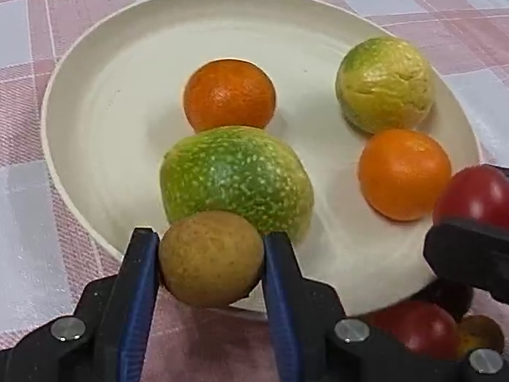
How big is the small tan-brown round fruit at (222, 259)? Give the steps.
True size ~ 2.6 cm
Edges: (159, 259), (262, 259)
Apparent size = 262 - 159 = 103 px
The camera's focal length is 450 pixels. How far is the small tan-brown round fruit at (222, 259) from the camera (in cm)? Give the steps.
Distance from the camera = focal length * true size / apparent size = 450 * 2.6 / 103 = 11.4 cm
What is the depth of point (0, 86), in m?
0.22
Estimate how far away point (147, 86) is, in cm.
21.7
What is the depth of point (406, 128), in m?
0.19
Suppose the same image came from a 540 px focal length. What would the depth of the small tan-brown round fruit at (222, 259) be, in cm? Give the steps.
Distance from the camera = focal length * true size / apparent size = 540 * 2.6 / 103 = 13.6 cm
